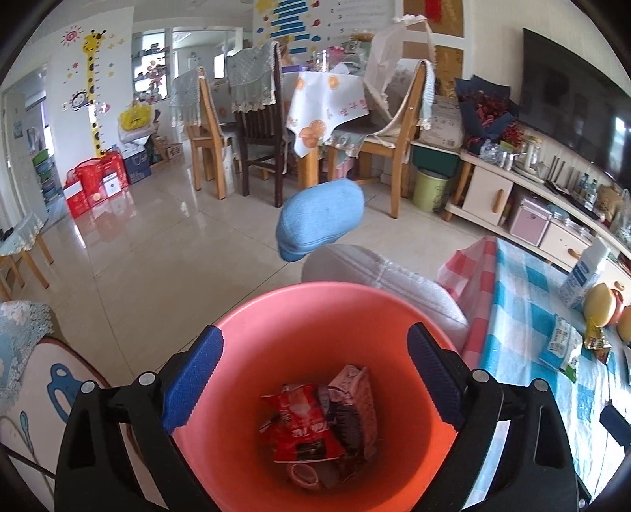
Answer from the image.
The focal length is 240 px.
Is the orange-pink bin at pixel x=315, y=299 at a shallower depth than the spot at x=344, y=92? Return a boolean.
True
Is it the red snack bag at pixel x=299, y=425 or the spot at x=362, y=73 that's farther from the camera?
The spot at x=362, y=73
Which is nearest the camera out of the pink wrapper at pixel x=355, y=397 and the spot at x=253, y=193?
The pink wrapper at pixel x=355, y=397
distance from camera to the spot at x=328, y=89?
36.6 inches
